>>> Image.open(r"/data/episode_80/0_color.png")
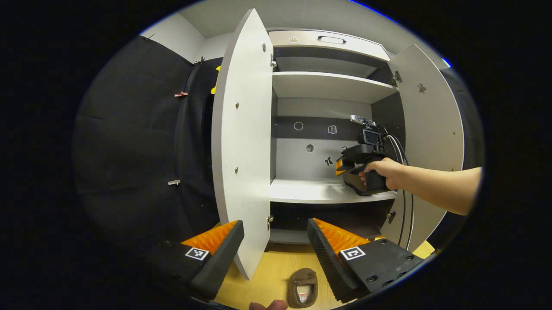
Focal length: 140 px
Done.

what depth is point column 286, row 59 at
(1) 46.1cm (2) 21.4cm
(1)
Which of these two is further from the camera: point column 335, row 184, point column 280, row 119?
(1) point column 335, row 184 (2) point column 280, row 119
(2)
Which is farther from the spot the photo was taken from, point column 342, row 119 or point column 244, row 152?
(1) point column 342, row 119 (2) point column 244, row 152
(1)
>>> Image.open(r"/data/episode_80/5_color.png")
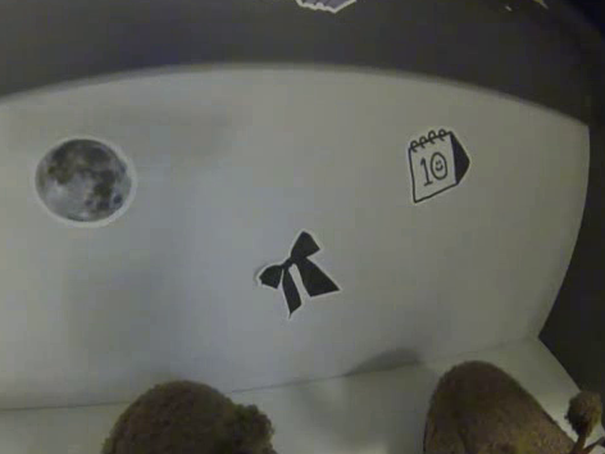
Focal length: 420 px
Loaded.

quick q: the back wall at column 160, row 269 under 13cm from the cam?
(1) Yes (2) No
(2)
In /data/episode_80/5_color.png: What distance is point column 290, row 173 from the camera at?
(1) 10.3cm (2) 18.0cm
(2)
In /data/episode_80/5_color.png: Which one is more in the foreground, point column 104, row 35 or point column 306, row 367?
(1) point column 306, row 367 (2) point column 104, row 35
(2)
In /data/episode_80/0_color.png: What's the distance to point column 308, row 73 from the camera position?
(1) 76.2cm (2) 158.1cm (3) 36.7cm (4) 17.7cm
(3)
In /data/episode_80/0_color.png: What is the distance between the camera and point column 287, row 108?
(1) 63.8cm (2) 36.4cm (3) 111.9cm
(1)
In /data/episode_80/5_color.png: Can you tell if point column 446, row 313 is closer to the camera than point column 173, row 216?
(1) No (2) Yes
(1)
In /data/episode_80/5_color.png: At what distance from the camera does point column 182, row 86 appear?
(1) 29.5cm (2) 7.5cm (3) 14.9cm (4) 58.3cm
(3)
